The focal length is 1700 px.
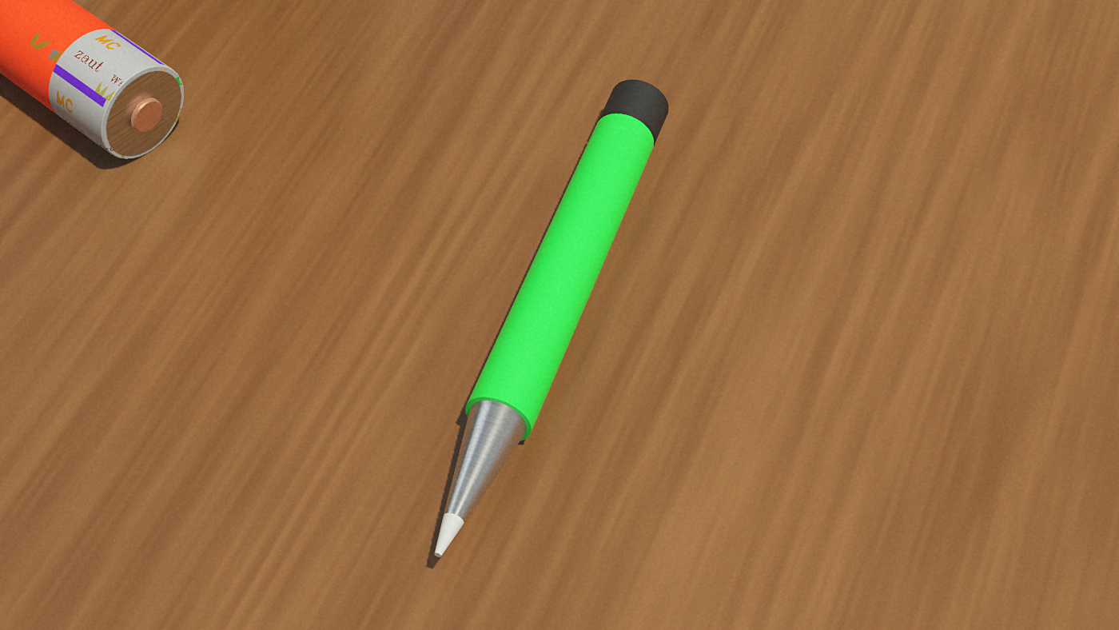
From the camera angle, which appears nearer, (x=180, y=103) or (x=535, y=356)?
(x=535, y=356)

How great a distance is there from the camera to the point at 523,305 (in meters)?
0.308

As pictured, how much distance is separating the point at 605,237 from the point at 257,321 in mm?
68

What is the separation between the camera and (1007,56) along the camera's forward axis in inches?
14.47

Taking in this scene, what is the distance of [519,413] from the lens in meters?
0.295

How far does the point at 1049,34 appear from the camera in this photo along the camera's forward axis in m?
0.372

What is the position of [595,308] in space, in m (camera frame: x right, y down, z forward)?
(0.007, -0.001, 0.323)

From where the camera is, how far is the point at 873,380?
31.2cm

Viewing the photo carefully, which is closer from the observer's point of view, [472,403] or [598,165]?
[472,403]

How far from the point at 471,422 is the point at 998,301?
0.348 ft

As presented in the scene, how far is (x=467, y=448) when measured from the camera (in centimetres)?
29.1

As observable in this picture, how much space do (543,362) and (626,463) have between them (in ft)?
0.076

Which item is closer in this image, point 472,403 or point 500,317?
point 472,403

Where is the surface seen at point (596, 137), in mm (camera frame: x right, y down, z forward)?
(7, -35, 336)

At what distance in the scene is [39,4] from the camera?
1.129 feet

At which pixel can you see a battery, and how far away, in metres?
(89, 74), 0.333 metres

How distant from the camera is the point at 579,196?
1.063ft
